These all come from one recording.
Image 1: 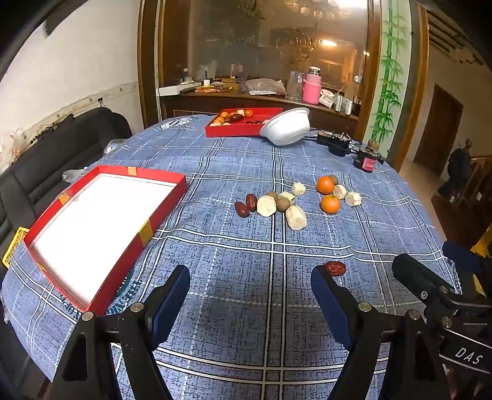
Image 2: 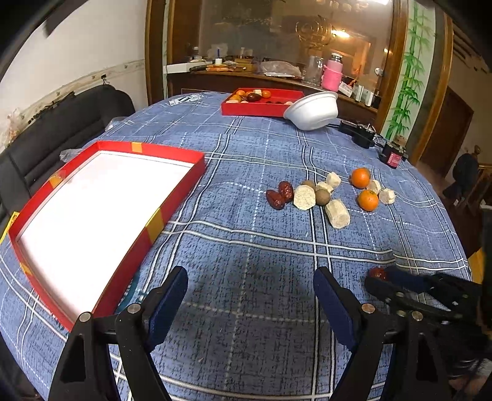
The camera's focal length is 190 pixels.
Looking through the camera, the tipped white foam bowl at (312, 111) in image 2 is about 0.344 m away.
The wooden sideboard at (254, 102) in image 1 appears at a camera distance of 0.781 m.
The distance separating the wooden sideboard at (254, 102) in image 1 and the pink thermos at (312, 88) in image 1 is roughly 0.282 m.
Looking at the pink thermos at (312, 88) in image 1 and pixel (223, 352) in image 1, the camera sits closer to pixel (223, 352) in image 1.
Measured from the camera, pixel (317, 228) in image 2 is 0.211 m away.
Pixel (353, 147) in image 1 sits 0.503 m from the camera.
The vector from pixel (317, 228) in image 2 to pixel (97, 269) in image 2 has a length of 0.245 m.
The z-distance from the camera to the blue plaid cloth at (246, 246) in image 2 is 0.184 m.
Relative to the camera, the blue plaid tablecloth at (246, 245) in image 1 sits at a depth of 0.238 m.
